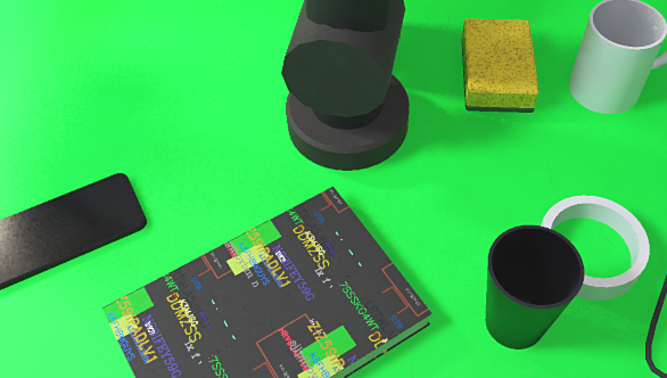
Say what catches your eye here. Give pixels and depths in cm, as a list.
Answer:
- cup [530,279]: 60.3 cm
- book [264,322]: 60.1 cm
- mug [615,66]: 69.3 cm

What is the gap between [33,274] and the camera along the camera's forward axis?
0.656m

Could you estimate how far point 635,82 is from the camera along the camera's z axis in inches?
27.95

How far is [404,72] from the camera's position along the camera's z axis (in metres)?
0.788

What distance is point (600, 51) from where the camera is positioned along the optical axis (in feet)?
2.267

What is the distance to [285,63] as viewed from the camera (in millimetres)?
619

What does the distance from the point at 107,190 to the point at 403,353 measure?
31.5cm

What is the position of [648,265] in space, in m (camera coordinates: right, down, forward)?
(0.278, 0.068, 0.642)

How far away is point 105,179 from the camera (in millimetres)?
708

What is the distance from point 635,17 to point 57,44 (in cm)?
62.0

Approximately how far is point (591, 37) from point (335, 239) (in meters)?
0.315

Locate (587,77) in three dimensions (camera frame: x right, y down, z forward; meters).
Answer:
(0.254, -0.111, 0.724)

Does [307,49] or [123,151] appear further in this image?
[123,151]

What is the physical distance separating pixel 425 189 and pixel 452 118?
9.4 cm

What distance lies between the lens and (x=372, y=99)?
63.4 cm

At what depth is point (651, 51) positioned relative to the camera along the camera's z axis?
2.226ft
